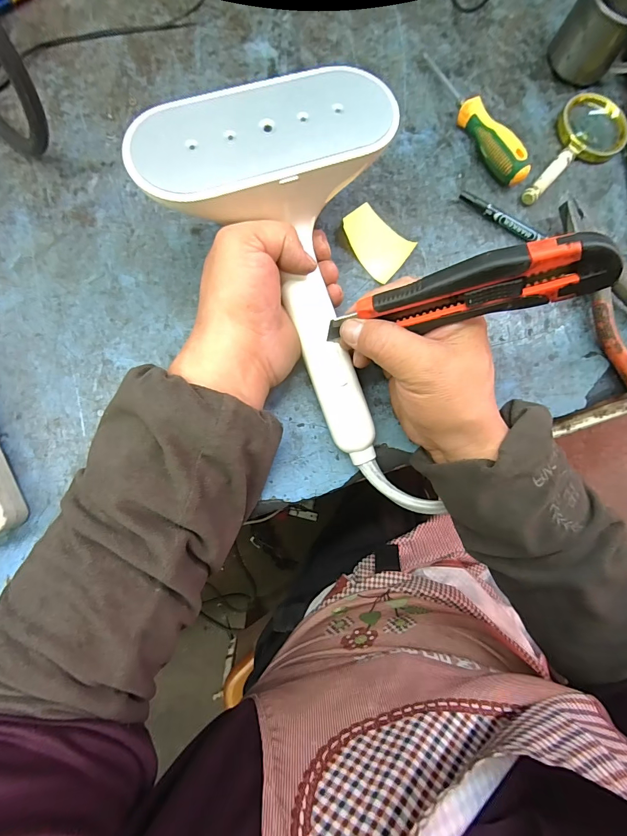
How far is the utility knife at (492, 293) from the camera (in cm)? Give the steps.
Opposite edges: (330, 323), (620, 254)
True size across the line of sight ≈ 18.1 cm
Apparent size = √((620 − 330)² + (323 − 254)²) = 298 px
Focal length ≈ 380 px
Depth = focal length × true size ÷ apparent size = 380 × 18.1 ÷ 298 = 23.1 cm
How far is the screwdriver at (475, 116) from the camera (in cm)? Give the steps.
Opposite edges: (424, 53), (514, 186)
True size across the line of sight ≈ 14.8 cm
Apparent size = √((514 − 424)² + (186 − 53)²) = 161 px
Depth = focal length × true size ÷ apparent size = 380 × 14.8 ÷ 161 = 34.9 cm
